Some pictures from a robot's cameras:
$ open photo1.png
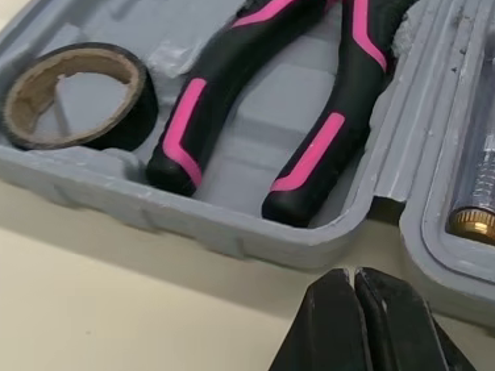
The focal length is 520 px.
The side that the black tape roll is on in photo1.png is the left.
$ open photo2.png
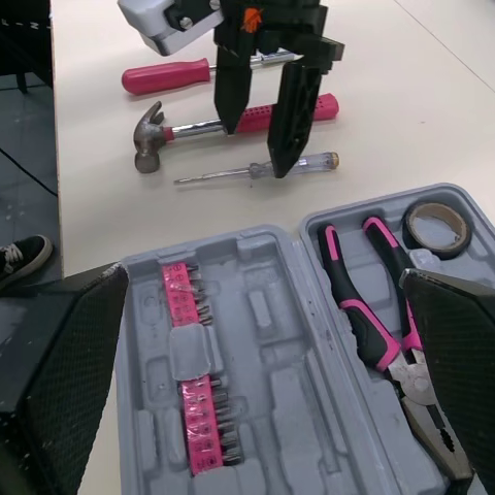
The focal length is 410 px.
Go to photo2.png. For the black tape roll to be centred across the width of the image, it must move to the left.
